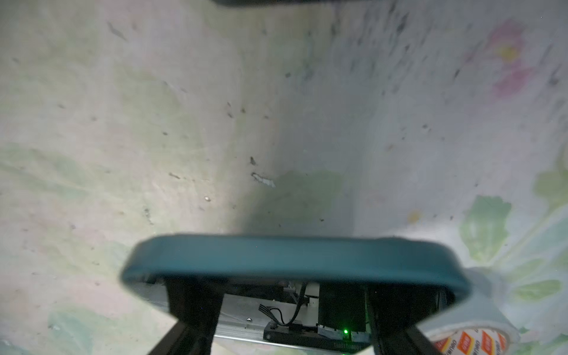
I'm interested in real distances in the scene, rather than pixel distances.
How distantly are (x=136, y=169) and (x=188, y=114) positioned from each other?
0.112 ft

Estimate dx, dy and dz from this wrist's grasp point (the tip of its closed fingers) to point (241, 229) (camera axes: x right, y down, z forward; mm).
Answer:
(-24, -29, 10)

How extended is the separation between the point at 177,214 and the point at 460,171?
13.8cm

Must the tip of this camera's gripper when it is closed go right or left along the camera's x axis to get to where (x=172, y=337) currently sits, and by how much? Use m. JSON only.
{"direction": "left", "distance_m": 0.038}

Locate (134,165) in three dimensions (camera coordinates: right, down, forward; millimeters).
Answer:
(-66, -8, 85)

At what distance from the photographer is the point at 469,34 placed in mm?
70

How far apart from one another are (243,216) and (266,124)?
0.045 metres

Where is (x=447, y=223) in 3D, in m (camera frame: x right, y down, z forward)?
(0.087, 0.019, 0.110)

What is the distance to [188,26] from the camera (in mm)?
65

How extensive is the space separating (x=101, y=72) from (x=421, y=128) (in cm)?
12.2

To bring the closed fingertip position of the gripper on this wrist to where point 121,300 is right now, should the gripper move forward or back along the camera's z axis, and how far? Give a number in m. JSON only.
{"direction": "forward", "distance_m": 0.030}

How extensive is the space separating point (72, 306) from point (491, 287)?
0.905 feet

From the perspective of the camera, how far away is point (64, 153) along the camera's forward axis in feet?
0.264

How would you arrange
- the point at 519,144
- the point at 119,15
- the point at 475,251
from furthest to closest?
the point at 475,251 → the point at 519,144 → the point at 119,15

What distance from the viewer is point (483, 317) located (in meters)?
0.119

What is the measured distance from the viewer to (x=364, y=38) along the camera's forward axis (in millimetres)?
69

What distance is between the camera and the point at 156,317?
13.3 centimetres

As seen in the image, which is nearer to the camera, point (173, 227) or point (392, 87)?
point (392, 87)

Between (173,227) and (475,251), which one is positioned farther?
(475,251)

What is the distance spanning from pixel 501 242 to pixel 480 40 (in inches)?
4.31

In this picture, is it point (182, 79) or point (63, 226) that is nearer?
point (182, 79)

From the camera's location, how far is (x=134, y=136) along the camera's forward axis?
0.079m

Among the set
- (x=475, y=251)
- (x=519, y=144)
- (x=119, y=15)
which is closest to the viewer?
(x=119, y=15)

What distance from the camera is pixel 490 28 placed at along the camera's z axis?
0.229ft

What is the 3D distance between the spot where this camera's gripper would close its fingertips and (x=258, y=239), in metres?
0.069

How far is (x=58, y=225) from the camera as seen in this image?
9.6 cm

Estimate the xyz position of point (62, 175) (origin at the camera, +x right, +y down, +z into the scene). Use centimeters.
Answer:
(-9.6, -0.4, 8.5)
